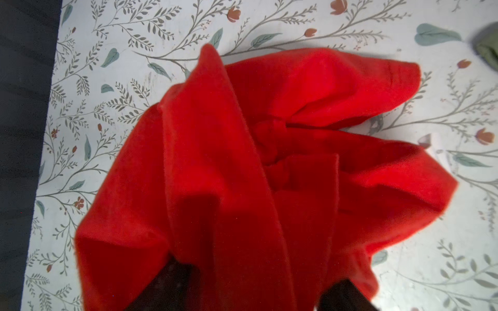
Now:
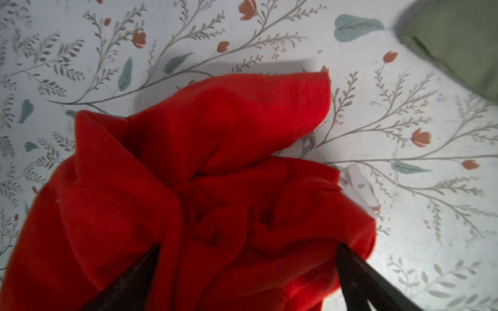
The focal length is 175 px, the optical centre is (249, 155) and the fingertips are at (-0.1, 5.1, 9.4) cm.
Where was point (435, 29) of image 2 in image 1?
out of view
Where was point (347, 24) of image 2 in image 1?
[428, 31]
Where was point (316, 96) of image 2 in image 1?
[408, 79]
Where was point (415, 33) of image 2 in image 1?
[492, 45]
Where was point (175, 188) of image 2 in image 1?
[266, 126]
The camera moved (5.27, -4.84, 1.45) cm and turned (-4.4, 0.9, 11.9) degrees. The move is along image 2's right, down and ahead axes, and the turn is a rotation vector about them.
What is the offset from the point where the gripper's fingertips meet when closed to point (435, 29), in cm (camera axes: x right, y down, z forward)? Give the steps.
Same point in image 1: out of view, so can't triangulate
Depth by eye ≈ 10.4 cm
Right of the camera ≈ 11.2 cm
Down from the camera ≈ -7.0 cm
Offset = (right, down, depth) - fingertips = (11.2, -7.0, 10.4) - (-0.1, 5.1, 9.4) = (11.3, -12.1, 1.0) cm
Between the fingers? no
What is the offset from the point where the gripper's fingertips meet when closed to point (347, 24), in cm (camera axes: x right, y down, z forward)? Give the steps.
Same point in image 1: (428, 31)
Lens distortion: small
Corrected for the turn = (428, 31) rotated by (4.4, -0.9, -11.9) degrees = (402, -25)
Disparity in x = 402 - 347 = 55 px
Pixels from centre = 402 - 249 = 153 px
Depth = (focal length · move right - pixels from centre · move ahead) / disparity = (175 · 5.27 - 153 · 1.45) / 55 = (922.25 - 221.85) / 55 = 700.4 / 55 = 12.7 cm
Right of the camera ≈ 7.2 cm
Down from the camera ≈ -9.0 cm
Offset = (right, down, depth) - fingertips = (7.2, -9.0, 12.7) - (-0.1, 5.1, 9.4) = (7.3, -14.1, 3.3) cm
Between the fingers? no
